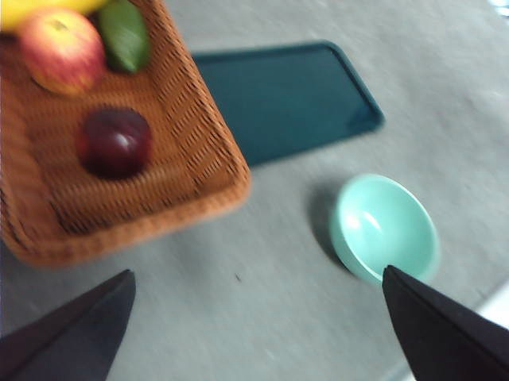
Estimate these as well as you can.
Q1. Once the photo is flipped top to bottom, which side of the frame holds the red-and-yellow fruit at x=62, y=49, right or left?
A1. left

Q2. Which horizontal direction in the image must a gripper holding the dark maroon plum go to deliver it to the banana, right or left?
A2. left

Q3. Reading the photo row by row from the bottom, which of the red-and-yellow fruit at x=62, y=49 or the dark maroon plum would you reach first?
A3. the dark maroon plum

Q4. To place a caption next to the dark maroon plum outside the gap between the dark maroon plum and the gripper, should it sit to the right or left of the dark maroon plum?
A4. left

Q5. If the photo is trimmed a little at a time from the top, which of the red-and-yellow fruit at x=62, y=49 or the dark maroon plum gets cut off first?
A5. the red-and-yellow fruit

